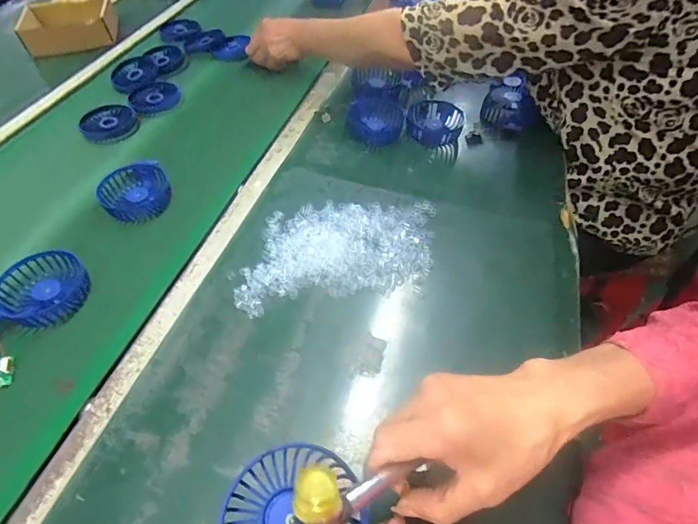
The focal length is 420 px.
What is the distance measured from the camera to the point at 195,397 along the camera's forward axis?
39.4cm

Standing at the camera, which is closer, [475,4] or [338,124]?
[475,4]

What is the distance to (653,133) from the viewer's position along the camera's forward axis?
1.866ft

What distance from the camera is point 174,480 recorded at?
351 millimetres

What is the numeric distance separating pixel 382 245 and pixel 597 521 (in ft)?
1.06

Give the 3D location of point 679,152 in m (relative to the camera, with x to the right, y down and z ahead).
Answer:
(0.454, -0.150, 0.575)

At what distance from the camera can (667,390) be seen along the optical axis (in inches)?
11.34

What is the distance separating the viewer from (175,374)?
407 millimetres

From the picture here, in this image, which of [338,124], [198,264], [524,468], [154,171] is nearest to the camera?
[524,468]

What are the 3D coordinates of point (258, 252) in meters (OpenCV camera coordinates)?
(-0.107, -0.011, 0.498)

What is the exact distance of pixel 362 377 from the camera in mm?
410

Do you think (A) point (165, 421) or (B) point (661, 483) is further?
(A) point (165, 421)

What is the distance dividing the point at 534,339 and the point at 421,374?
0.443ft

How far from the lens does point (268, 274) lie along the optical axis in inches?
18.54

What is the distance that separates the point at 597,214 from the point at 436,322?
1.281 feet

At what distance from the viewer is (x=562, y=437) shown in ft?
0.84

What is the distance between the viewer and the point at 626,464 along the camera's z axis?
0.31 m

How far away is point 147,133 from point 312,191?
12.53 inches

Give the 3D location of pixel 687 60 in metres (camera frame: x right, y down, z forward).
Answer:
(0.400, -0.238, 0.493)

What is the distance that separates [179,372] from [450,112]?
0.54 meters

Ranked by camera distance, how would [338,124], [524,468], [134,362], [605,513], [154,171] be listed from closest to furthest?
[524,468] → [605,513] → [134,362] → [154,171] → [338,124]

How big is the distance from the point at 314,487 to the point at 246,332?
0.796ft

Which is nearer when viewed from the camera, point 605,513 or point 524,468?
point 524,468
